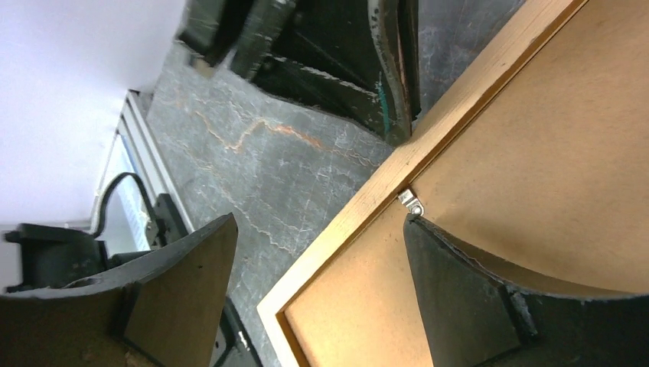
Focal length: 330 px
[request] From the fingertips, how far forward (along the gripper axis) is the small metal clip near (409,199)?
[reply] Approx. 0.020 meters.
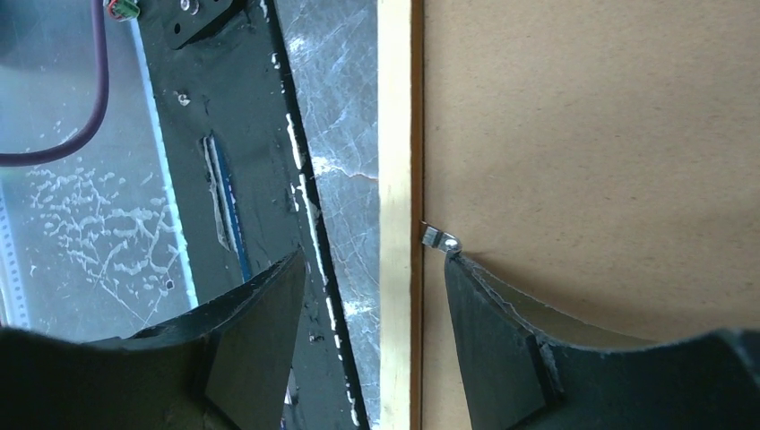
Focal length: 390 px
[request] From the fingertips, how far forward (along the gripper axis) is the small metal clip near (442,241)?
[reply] Approx. 0.011 meters.
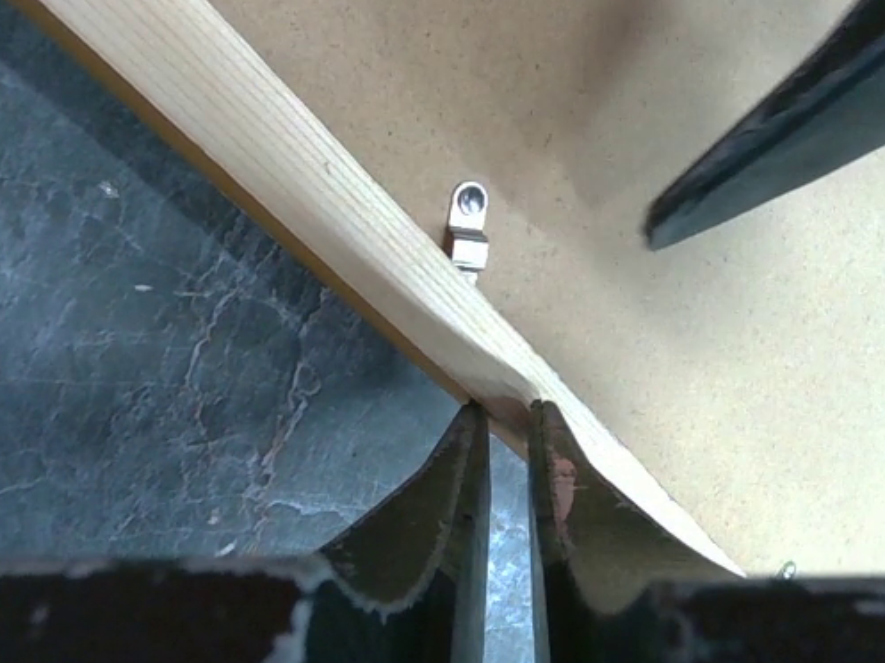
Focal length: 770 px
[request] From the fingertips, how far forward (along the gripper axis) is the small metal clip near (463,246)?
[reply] Approx. 0.019 meters.
